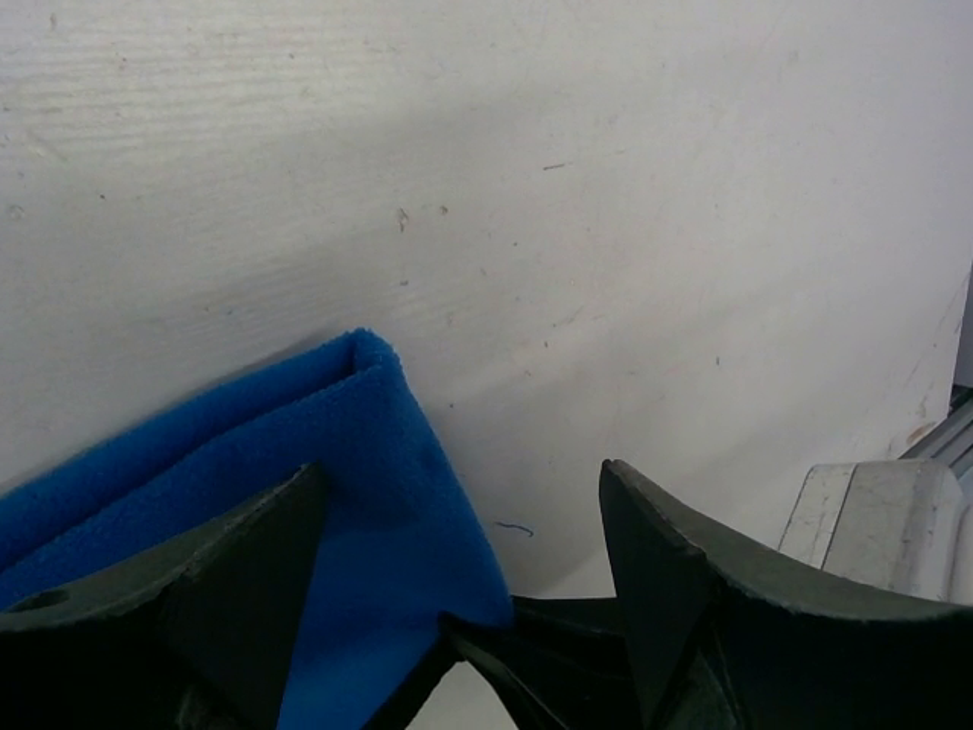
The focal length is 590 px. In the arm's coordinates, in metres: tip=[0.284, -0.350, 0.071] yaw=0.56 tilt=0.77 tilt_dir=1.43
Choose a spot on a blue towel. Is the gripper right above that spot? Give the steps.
Blue towel: at (403, 555)
Where the gripper would land: (408, 427)
Gap right in the image: about 0.000 m
Gap up in the image: about -0.047 m
Image right, in the arm's axes = (cos(yaw), sin(yaw)) = (cos(0.56), sin(0.56)) = (0.847, 0.531)
Image up, in the arm's axes = (-sin(yaw), cos(yaw)) = (-0.531, 0.847)
Move = gap right * image right + gap up * image up = 0.000 * (0.847, 0.531) + (-0.047) * (-0.531, 0.847) = (0.025, -0.040) m
New position = tip + move = (0.284, -0.350) + (0.025, -0.040) = (0.309, -0.390) m
Distance to move = sqrt(0.025^2 + (-0.040)^2) = 0.047 m
Lined up (within 0.02 m)? 0.047 >= 0.02, so no
